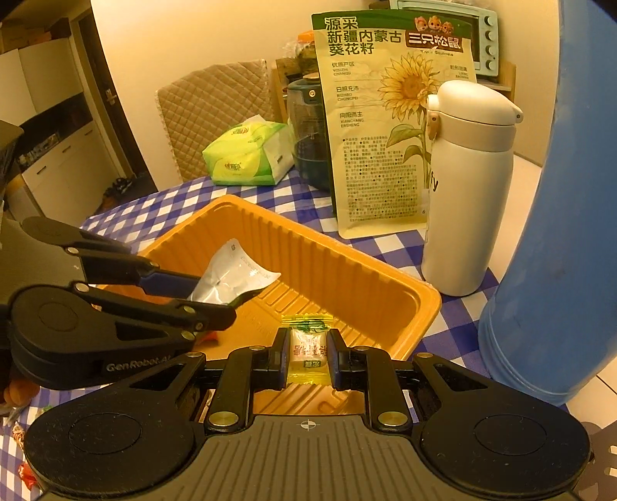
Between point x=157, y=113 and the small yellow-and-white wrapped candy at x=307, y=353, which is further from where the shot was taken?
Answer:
point x=157, y=113
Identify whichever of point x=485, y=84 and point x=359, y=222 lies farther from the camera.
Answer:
point x=485, y=84
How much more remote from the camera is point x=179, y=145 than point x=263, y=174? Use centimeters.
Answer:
52.0 cm
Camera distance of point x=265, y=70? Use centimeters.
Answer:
81.6 cm
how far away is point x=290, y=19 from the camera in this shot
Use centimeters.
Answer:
83.6 cm
